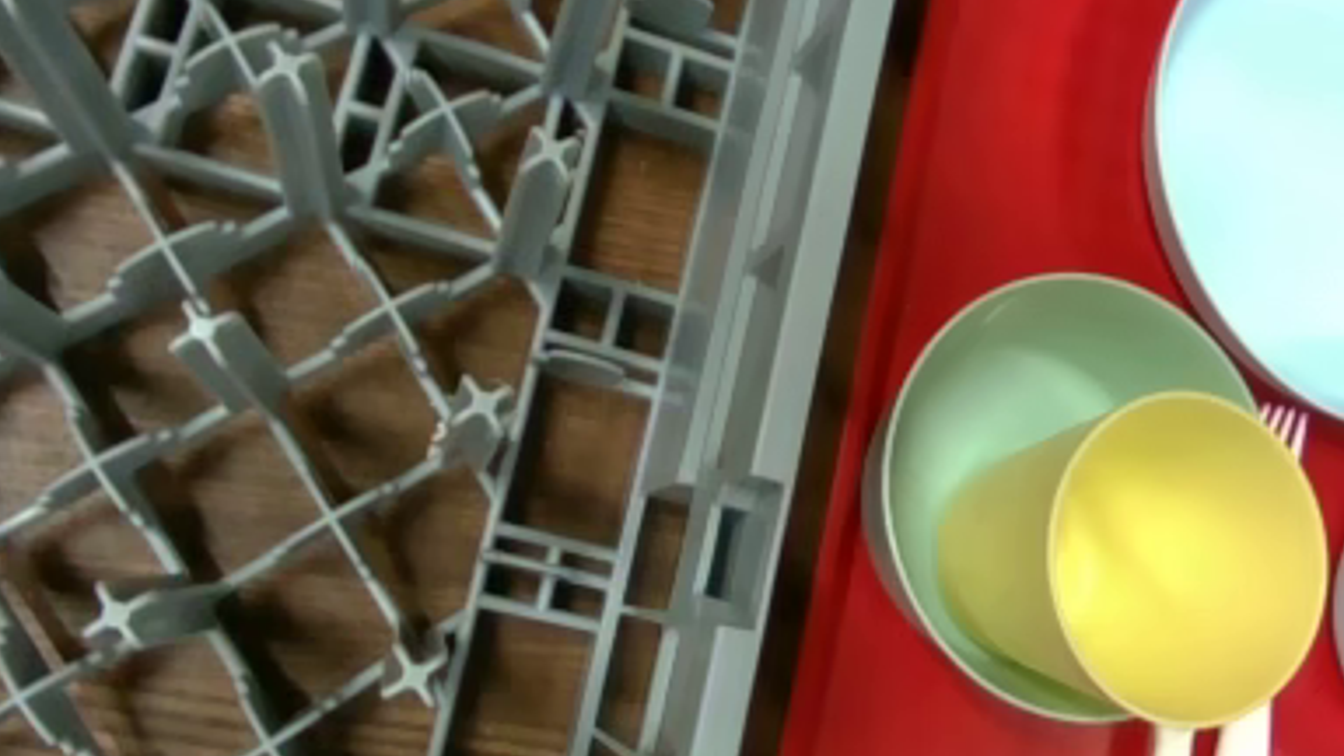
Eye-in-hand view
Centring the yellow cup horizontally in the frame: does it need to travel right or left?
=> Left.
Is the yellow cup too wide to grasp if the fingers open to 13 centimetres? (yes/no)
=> No.
